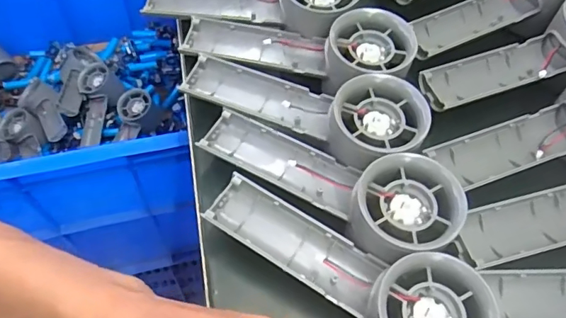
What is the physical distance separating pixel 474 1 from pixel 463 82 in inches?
3.22

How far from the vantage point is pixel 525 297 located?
0.269 m

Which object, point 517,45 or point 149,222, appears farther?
point 149,222

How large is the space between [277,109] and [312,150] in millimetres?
49

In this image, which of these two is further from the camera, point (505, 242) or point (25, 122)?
point (25, 122)

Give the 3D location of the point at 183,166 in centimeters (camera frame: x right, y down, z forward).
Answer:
(-10.6, 0.8, 51.1)

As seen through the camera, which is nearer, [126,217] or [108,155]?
[108,155]

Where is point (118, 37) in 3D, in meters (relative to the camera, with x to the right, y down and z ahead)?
(-0.301, -0.223, 0.877)

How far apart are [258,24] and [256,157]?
0.107 meters

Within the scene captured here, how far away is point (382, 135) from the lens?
0.292m

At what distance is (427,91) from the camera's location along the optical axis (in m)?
0.340

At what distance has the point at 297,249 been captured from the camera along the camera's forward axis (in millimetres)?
277

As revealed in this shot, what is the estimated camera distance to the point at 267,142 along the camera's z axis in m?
0.311

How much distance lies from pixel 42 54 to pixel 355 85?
29.14 inches

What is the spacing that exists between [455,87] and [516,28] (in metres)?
0.089

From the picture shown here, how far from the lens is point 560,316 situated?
26.8 cm

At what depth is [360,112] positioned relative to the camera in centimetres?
29.9

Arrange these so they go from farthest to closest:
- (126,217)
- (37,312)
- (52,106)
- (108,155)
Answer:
(52,106)
(126,217)
(108,155)
(37,312)

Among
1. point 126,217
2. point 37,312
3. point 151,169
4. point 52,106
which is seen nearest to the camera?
point 37,312

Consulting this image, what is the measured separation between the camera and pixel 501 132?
31.8 cm

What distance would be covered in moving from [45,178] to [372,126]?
1.094 feet

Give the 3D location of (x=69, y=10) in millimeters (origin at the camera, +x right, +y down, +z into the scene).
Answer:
(-364, -253, 815)

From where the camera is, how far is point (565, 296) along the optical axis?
10.59 inches
